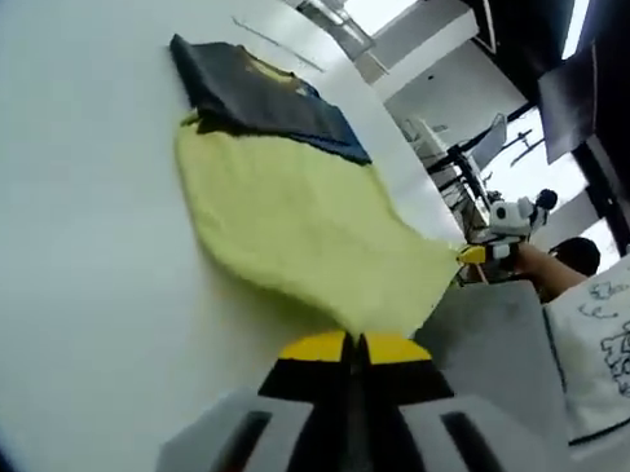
<question>is pixel [272, 267] more distant from the lens than pixel [441, 8]
Write 1 for yes and 0 for no.</question>
<answer>0</answer>
<question>What distance separates pixel [272, 267] from pixel [393, 155]?</question>
<answer>22.5in</answer>
<question>Estimate the true distance between pixel [375, 365] and pixel [155, 321].</question>
<answer>4.8in</answer>
<question>Work out how far pixel [155, 321] is from the camera's viewpoint.</question>
<answer>5.2in</answer>
<question>How far back from the lens is pixel [360, 224]?</question>
<answer>12.8in</answer>
<question>What is the Euclidean distance between pixel [468, 60] and pixel [441, 8]?</question>
<answer>52.2in</answer>
<question>Pixel [393, 155]: how much farther than pixel [375, 365]?</question>
<answer>22.8in</answer>
